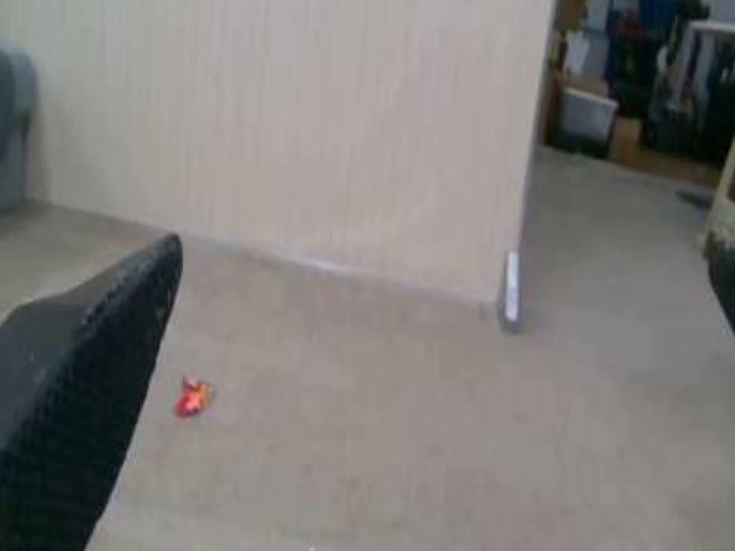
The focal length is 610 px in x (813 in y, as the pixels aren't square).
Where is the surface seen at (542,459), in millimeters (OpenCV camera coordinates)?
(297, 233, 1019)

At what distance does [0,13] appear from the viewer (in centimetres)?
148.9

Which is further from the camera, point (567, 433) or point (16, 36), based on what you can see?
point (16, 36)

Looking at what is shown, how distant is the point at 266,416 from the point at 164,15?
33.92 inches

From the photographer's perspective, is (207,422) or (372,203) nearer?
(207,422)

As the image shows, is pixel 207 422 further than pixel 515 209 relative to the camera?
No

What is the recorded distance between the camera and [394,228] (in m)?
1.550

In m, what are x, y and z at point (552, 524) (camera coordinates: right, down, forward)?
(0.271, 0.272, 0.884)

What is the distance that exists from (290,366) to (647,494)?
2.095ft

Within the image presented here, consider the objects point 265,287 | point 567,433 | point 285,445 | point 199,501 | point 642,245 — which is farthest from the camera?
point 642,245

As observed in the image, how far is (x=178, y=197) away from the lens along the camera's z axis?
157.6 centimetres

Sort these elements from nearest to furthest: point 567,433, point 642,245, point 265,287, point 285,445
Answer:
point 285,445, point 567,433, point 265,287, point 642,245

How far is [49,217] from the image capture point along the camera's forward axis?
1542mm

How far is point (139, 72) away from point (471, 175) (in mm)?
845

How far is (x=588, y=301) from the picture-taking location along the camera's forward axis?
5.703ft

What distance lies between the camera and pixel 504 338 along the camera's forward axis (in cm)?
141.1

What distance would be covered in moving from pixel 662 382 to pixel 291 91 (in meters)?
1.019

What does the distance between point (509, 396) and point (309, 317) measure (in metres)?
0.442

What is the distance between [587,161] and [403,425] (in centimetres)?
326.3

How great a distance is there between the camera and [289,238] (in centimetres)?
158.0

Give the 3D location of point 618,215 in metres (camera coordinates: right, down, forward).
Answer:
(1.184, -0.210, 2.788)

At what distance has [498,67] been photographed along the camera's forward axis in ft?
4.682

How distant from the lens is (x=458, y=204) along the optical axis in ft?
4.989
